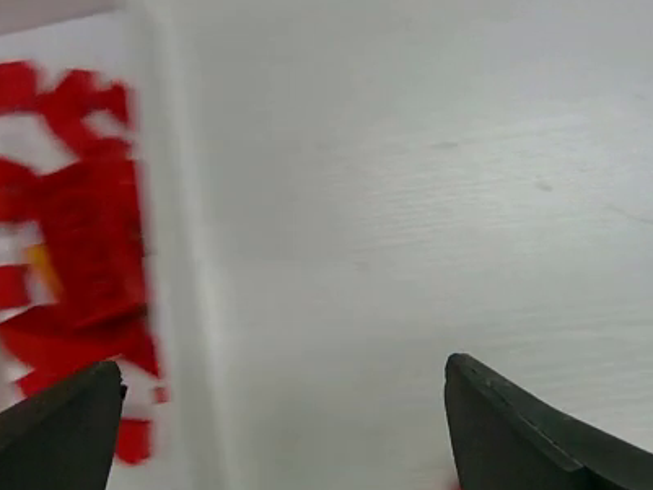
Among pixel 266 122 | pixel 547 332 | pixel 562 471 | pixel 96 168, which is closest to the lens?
pixel 562 471

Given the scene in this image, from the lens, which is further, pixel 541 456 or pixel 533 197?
pixel 533 197

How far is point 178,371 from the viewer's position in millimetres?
288

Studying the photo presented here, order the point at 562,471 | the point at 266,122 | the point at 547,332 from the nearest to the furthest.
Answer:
the point at 562,471, the point at 547,332, the point at 266,122

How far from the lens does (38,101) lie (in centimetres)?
31.6

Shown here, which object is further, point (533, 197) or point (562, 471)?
point (533, 197)

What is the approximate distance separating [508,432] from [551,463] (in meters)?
0.02

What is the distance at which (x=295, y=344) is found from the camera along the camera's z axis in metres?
0.30

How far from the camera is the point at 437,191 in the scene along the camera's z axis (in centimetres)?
29.7

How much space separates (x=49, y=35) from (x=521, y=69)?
229 mm

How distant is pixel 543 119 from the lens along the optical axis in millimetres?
292

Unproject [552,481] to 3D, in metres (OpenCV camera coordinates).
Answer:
(0.030, 0.031, 0.083)

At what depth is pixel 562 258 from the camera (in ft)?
0.95

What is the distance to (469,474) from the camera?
126 mm

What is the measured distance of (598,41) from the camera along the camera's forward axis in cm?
29.1

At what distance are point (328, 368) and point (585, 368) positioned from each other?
0.12 m

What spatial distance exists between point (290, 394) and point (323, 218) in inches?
3.33

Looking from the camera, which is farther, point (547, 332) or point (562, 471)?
point (547, 332)

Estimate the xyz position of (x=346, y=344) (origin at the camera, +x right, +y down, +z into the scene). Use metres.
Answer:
(0.009, 0.047, 0.300)

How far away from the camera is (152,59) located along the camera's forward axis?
31.0cm

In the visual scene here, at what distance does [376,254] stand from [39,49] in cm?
19.7

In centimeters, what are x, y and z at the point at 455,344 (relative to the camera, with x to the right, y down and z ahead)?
(5.8, 4.5, 29.3)

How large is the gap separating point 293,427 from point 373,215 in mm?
107
